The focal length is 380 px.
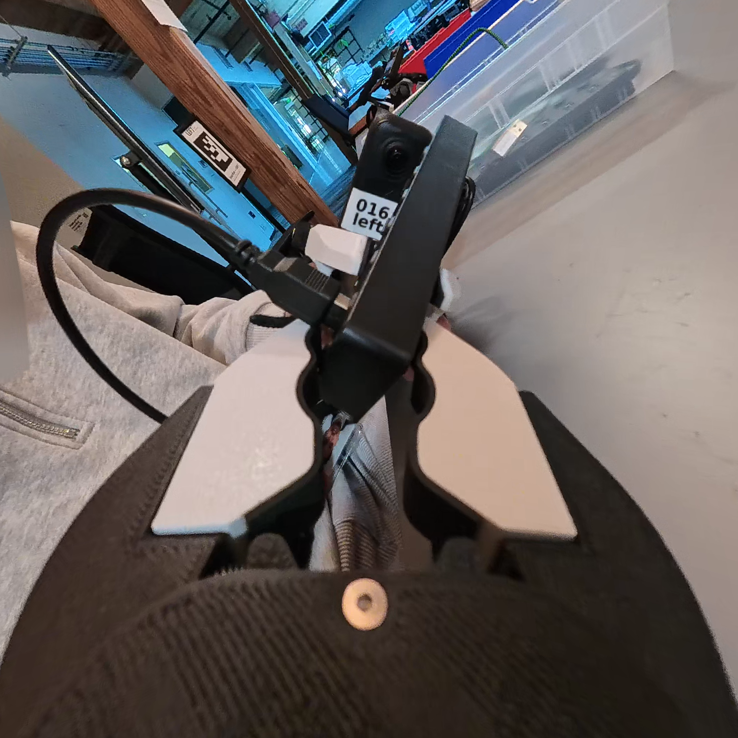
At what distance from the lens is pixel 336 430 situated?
1.115ft

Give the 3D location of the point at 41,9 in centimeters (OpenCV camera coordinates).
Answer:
(-337.4, -371.5, 363.2)

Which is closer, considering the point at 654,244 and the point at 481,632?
the point at 481,632

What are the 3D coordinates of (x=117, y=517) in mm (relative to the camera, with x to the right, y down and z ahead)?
(-43, 25, 66)

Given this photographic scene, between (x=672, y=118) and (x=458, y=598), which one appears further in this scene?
(x=672, y=118)

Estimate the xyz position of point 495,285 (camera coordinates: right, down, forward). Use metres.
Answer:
(0.096, -0.064, 0.283)

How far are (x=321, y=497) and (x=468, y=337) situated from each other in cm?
20.9

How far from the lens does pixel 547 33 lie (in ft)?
0.92

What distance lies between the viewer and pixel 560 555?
0.207ft

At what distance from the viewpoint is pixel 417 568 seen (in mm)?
184

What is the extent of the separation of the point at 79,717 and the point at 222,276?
3.740ft

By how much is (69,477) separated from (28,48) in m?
5.18

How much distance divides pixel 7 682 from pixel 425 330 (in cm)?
10.6

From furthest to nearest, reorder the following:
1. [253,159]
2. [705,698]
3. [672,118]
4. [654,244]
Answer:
[253,159] → [672,118] → [654,244] → [705,698]

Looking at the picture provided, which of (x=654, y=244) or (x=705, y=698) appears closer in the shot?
(x=705, y=698)

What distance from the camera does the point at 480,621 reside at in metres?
0.05

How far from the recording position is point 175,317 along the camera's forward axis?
393mm

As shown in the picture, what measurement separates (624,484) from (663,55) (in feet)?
1.20

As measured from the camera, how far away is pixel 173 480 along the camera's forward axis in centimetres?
7.2

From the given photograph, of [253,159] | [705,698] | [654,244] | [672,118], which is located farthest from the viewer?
[253,159]

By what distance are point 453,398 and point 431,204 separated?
8.4 centimetres

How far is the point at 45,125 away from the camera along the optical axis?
336.6 cm

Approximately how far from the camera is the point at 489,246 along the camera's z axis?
0.32m
